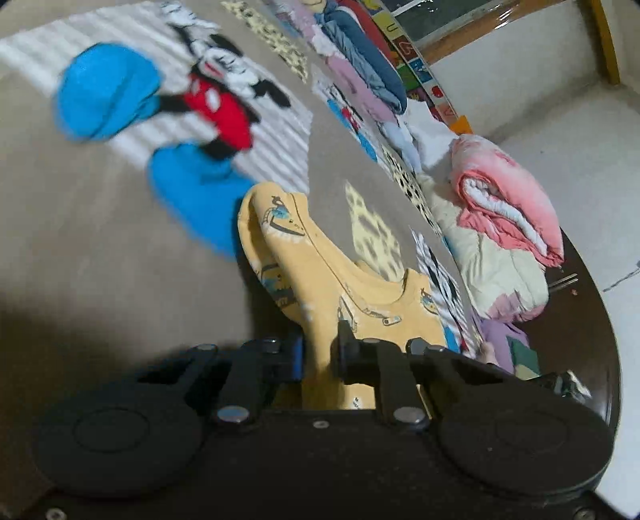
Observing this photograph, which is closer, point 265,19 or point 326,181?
point 326,181

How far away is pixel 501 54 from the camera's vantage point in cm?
130.1

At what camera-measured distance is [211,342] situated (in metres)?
0.14

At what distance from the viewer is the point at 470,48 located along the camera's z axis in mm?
1310

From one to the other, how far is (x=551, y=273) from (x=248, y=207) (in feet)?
4.72

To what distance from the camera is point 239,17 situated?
45.6 centimetres

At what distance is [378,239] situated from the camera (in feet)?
1.40

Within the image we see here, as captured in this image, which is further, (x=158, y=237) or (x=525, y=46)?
(x=525, y=46)

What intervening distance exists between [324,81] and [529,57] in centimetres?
170.0

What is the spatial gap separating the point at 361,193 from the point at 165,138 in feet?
1.08

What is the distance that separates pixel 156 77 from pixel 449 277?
0.75 metres

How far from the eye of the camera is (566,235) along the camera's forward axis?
114.0 cm

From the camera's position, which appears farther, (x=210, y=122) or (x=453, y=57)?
(x=453, y=57)

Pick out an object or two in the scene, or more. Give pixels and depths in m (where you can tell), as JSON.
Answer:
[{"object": "tan blanket", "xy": [100, 248], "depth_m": 0.108}, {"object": "pink quilt", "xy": [508, 200], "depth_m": 0.936}, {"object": "yellow printed shirt", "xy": [344, 276]}]

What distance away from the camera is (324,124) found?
0.48 m

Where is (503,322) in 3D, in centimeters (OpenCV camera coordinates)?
(67.3, 24.1, 93.9)

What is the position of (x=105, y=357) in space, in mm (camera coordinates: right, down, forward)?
(-87, 40, 91)

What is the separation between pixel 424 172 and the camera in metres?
1.22
